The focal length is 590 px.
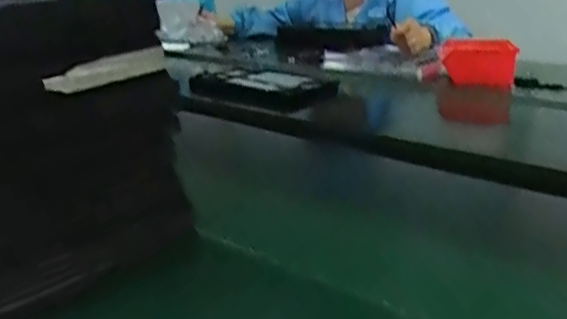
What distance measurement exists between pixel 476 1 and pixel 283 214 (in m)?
1.04

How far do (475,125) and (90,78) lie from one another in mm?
852

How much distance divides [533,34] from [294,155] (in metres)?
1.11

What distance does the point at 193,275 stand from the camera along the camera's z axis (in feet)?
1.61

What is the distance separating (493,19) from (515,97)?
0.67m

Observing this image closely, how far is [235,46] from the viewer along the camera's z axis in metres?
1.52

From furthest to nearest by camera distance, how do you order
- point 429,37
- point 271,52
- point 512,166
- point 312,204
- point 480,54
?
point 271,52 > point 429,37 > point 480,54 > point 312,204 > point 512,166

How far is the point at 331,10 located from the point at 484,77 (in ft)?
2.20

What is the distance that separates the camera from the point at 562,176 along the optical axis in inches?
26.55

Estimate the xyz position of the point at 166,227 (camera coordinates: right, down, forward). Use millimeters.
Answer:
(-84, 49, 426)

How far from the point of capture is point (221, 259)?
1.615 ft

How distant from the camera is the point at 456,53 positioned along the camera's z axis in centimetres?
102.8

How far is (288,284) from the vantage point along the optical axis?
21.57 inches

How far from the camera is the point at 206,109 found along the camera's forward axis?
0.85 m

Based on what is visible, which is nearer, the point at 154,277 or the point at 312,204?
the point at 154,277

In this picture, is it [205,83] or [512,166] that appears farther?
[205,83]

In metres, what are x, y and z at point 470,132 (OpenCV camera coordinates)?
(0.341, -0.050, 1.076)

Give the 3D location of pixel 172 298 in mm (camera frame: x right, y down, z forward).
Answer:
(-94, 117, 497)

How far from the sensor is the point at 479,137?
3.517 ft

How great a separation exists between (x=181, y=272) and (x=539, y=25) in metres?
1.48

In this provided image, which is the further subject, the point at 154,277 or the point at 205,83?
the point at 205,83

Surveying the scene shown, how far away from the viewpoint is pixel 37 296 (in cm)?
37.3

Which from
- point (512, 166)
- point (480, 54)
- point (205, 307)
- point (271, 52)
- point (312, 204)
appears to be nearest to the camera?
point (205, 307)
